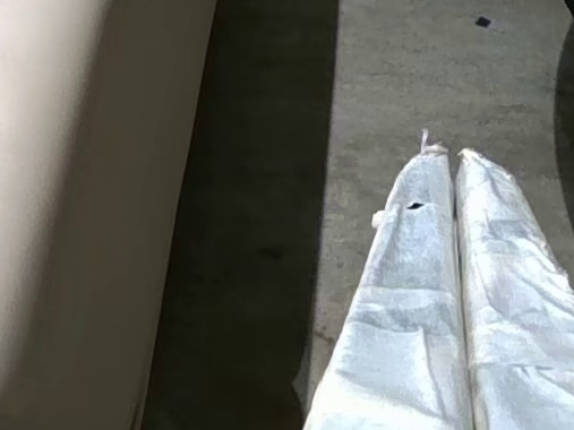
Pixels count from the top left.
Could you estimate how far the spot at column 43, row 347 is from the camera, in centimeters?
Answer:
35.0 cm
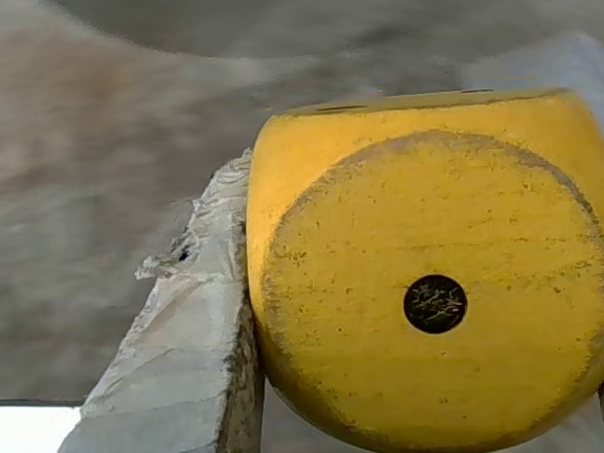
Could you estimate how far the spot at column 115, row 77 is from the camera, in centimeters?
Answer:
88.5 cm
